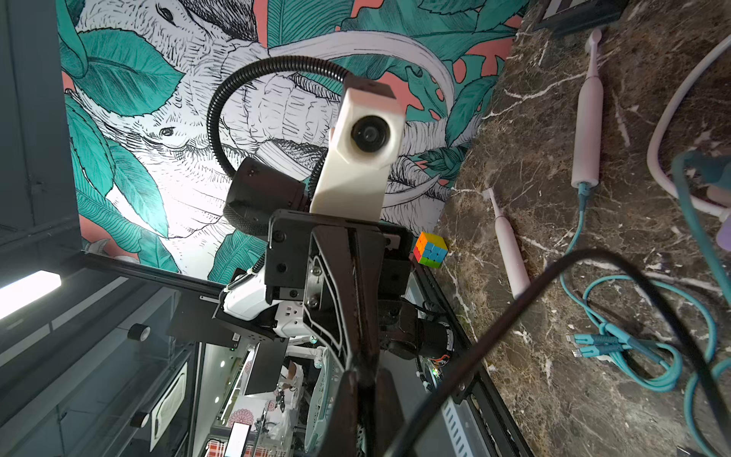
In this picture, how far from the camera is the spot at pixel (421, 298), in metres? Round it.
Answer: 0.65
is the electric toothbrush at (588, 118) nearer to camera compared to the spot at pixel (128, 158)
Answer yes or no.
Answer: Yes
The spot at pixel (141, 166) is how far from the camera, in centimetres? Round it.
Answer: 64
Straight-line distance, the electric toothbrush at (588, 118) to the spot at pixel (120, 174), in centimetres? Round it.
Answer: 94
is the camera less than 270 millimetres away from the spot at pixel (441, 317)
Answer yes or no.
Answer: No
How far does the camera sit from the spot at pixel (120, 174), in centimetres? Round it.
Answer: 64
